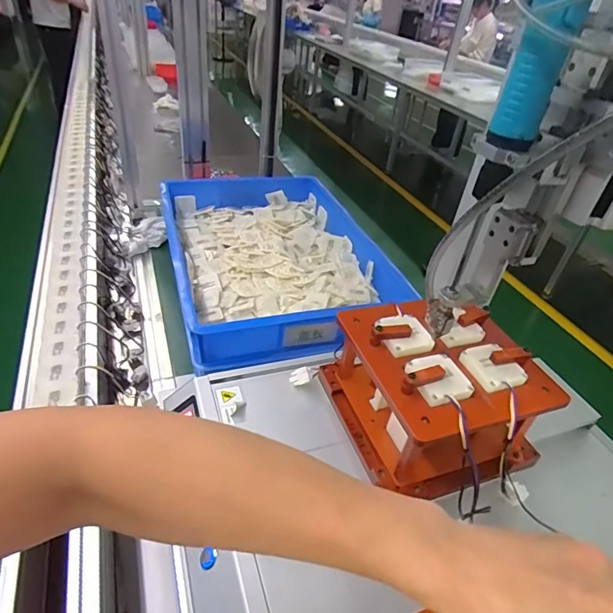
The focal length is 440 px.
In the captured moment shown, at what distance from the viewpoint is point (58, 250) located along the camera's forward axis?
30.56 inches

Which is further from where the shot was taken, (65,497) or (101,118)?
(101,118)

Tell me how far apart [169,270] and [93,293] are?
359mm

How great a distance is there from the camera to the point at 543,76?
31.0cm

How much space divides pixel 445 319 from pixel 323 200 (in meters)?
0.747

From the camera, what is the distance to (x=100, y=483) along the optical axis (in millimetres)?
216

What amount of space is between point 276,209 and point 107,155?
56.6cm

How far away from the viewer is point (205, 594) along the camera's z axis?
0.424 m

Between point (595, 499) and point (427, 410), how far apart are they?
0.286m

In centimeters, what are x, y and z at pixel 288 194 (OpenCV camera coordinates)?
(-4.7, -28.7, 111.6)

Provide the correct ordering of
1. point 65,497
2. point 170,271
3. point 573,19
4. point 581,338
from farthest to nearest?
point 581,338 > point 170,271 > point 573,19 > point 65,497

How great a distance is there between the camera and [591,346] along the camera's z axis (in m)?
2.274

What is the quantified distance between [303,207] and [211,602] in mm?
881

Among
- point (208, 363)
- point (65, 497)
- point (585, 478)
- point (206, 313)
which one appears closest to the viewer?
point (65, 497)

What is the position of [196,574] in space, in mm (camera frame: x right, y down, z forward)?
(-110, 267, 434)

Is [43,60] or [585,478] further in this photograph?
[43,60]

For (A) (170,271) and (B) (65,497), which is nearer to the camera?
(B) (65,497)

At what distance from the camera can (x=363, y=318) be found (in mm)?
505

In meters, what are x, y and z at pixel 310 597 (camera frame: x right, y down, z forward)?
(0.004, 0.276, 0.415)

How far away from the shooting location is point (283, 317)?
684mm

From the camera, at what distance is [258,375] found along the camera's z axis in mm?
616

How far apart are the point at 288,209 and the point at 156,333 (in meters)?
0.454

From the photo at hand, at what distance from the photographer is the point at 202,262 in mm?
894
